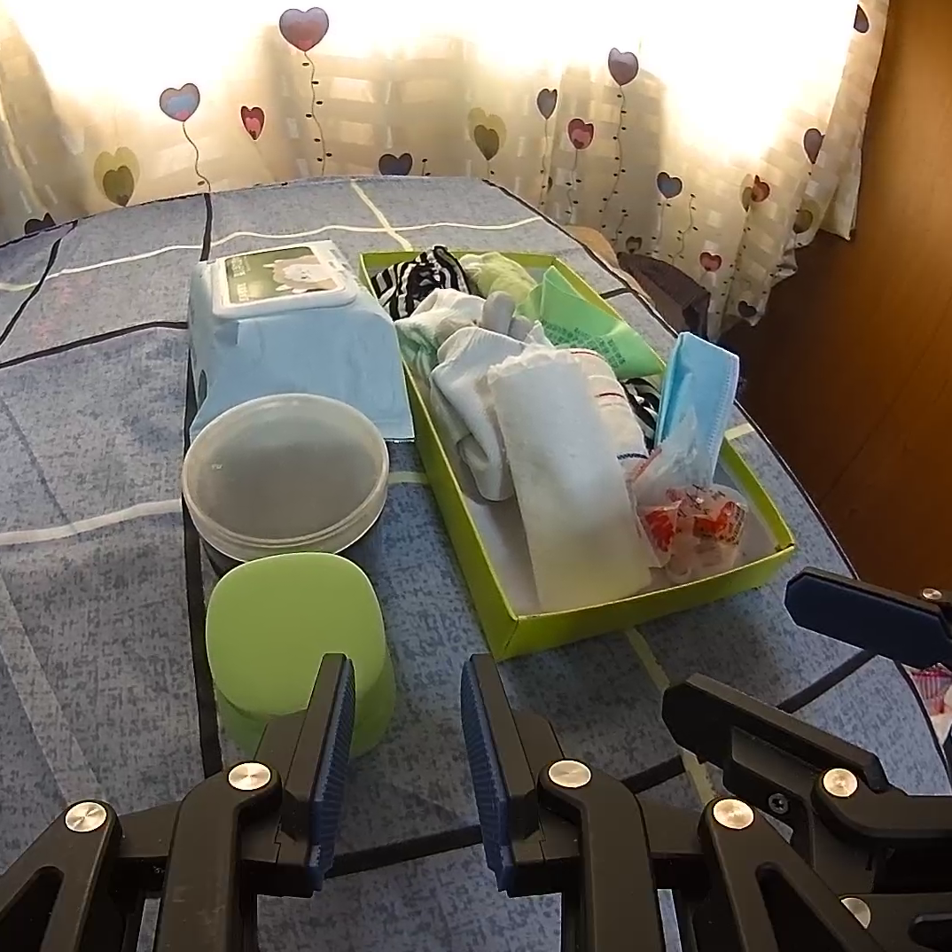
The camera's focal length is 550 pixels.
From where the picture was taken, the blue face mask @ (698, 384) is about 21 cm away.
Taking its longest dimension, the white towel @ (575, 508) measures about 10 cm.
The estimated depth of the white towel @ (575, 508) from the camera is 19 cm.
The segment joining the blue face mask @ (698, 384) and the white towel @ (575, 508) has a length of 9 cm.
